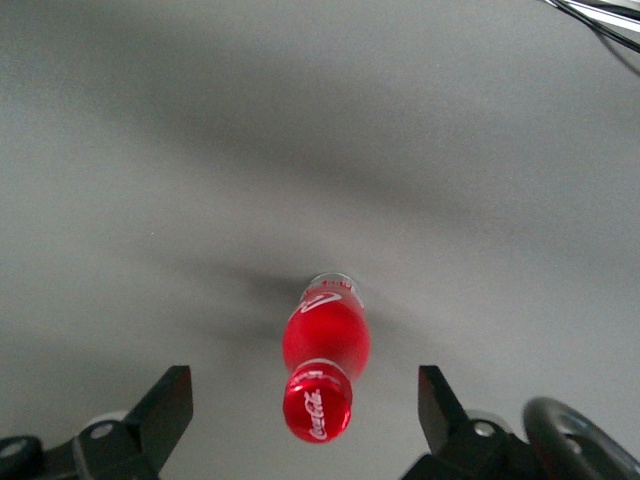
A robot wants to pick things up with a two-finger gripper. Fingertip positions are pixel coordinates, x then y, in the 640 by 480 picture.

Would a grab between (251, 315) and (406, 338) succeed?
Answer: No

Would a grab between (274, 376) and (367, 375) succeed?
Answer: Yes

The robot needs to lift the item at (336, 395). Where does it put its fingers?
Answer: [[266, 370], [374, 381]]

